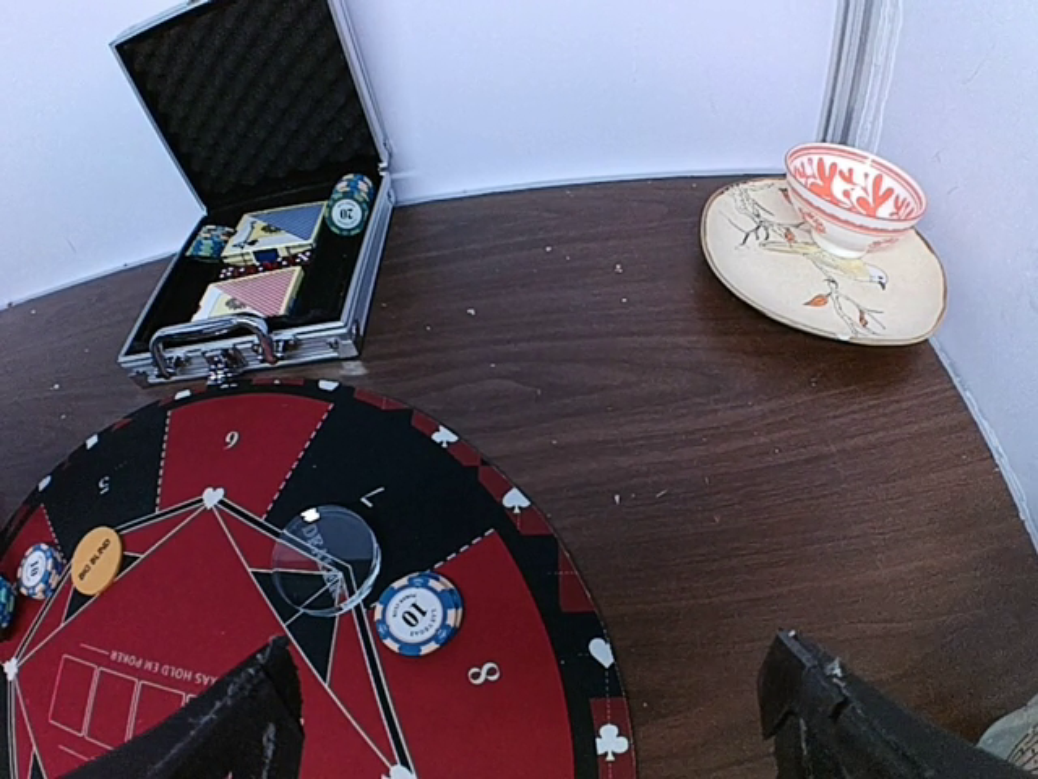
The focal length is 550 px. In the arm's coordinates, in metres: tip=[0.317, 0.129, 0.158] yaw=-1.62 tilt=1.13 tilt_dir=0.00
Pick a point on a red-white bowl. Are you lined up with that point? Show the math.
Red-white bowl: pixel (887, 206)
Going straight down, the gripper lands at: (573, 736)
Offset right in the picture ≈ 0.277 m
Offset up in the picture ≈ 0.321 m
Picture right, in the arm's axes = (cos(yaw), sin(yaw)) = (cos(-1.62), sin(-1.62)) = (-0.049, -0.999)
Picture up, in the arm's axes = (-sin(yaw), cos(yaw)) = (0.999, -0.049)
Move = offset right × picture right + offset up × picture up = 0.277 × (-0.049, -0.999) + 0.321 × (0.999, -0.049) = (0.307, -0.292) m
Goal = tip + move = (0.317, 0.129) + (0.307, -0.292) = (0.624, -0.163) m
Distance to move = √(0.307² + (-0.292)²) = 0.424 m
Lined up (within 0.02 m)? 0.424 ≥ 0.02, so no
